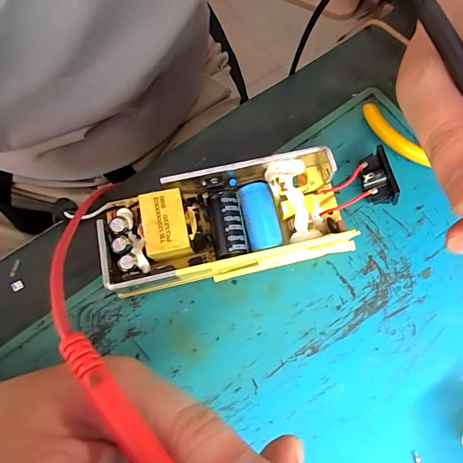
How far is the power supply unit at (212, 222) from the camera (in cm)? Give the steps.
Opposite edges: (97, 247), (338, 200)
Actual size ~ 13.8 cm
Size in the image = sqrt((338 - 97)**2 + (247 - 200)**2) = 246 px
Focal length ~ 370 px
Depth = focal length * actual size / size in the image = 370 * 13.8 / 246 = 20.8 cm
